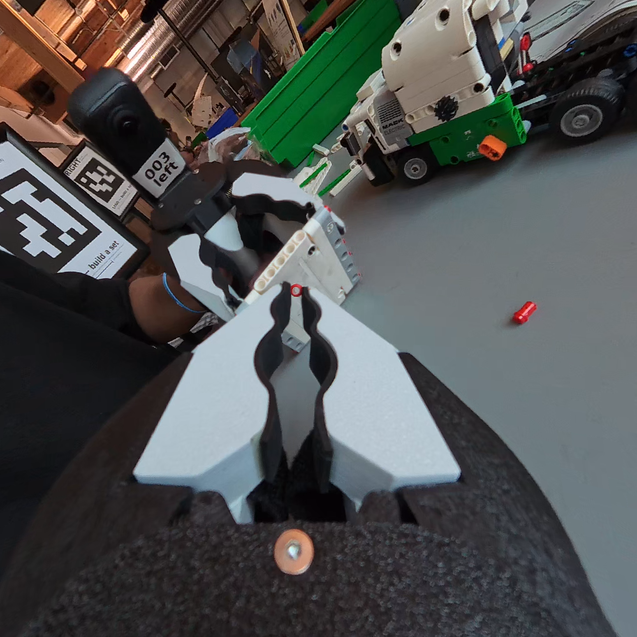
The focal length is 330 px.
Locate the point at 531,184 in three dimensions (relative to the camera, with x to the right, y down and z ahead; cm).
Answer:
(12.5, -7.9, 20.5)

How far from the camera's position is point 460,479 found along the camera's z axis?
0.065 m

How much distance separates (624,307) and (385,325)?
10.7 centimetres

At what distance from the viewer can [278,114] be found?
0.536 meters

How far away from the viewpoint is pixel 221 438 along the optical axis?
69 mm

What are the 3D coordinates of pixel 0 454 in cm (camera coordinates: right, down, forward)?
(-20.6, 8.8, 20.1)

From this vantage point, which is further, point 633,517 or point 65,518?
point 633,517

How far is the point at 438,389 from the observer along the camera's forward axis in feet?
0.278

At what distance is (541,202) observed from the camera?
19.2cm

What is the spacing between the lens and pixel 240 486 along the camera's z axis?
6.9cm

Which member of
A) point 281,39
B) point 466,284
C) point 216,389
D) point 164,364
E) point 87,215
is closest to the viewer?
point 216,389

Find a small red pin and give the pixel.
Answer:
(295,290)

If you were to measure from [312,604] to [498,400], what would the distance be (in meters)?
0.122

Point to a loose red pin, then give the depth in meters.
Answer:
[524,311], 0.153 meters

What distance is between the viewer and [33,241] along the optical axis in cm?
52.1

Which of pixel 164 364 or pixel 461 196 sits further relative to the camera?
pixel 164 364

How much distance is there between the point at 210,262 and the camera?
223 millimetres

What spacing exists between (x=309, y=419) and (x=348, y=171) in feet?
1.048

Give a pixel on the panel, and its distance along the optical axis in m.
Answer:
(315, 253), 0.185 m

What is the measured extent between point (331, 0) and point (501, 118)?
5173mm
